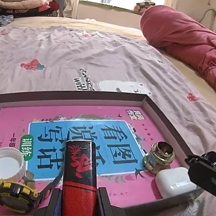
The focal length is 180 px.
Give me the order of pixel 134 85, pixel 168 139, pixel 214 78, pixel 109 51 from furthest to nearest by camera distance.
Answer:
pixel 214 78, pixel 109 51, pixel 134 85, pixel 168 139

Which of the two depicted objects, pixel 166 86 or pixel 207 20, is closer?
pixel 166 86

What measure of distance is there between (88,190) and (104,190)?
0.035 feet

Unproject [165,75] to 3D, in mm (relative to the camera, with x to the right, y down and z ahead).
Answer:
(209, -125, 616)

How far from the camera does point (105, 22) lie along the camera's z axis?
272.1cm

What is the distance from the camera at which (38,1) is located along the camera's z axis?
1.467 metres

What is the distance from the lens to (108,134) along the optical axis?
280mm

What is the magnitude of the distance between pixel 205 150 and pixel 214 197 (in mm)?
128

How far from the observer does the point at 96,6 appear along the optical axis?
8.369 feet

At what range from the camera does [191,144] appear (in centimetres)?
32.0

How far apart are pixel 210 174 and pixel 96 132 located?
0.190 metres

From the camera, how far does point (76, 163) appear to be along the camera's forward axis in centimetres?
11.5

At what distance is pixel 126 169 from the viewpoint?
8.95 inches

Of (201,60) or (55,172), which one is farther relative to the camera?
(201,60)

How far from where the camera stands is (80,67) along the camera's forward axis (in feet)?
1.667

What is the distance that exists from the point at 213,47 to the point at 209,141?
0.730 metres

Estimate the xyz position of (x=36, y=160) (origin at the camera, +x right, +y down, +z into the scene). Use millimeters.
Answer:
(-92, 66, 208)
